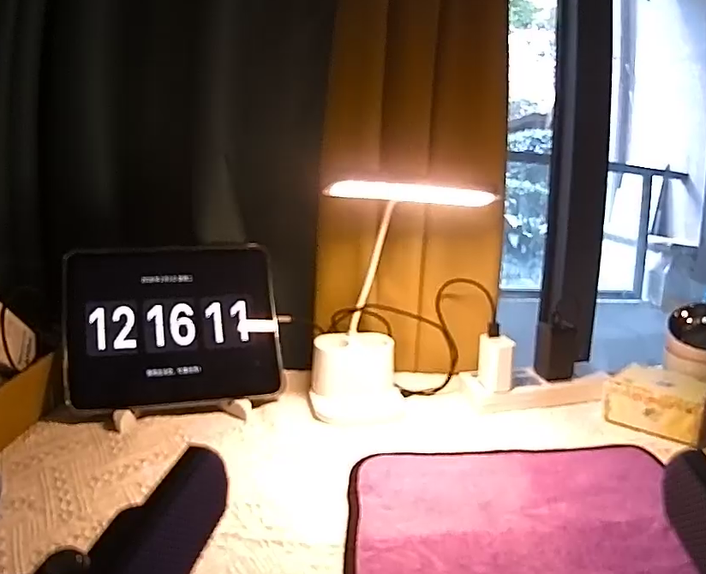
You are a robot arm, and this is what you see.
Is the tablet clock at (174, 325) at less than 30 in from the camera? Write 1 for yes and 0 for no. 1
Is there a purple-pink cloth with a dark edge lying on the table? Yes, a purple-pink cloth with a dark edge is lying on the table.
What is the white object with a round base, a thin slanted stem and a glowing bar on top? A desk lamp
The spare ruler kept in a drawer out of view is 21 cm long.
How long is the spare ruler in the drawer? 21 cm
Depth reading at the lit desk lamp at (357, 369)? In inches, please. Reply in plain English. That's 23.1 in.
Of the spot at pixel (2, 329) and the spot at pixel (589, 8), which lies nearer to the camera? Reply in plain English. It looks like the spot at pixel (2, 329) is nearer.
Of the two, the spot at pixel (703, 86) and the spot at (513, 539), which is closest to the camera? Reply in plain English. Should be the spot at (513, 539).
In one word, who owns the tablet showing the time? Unknown
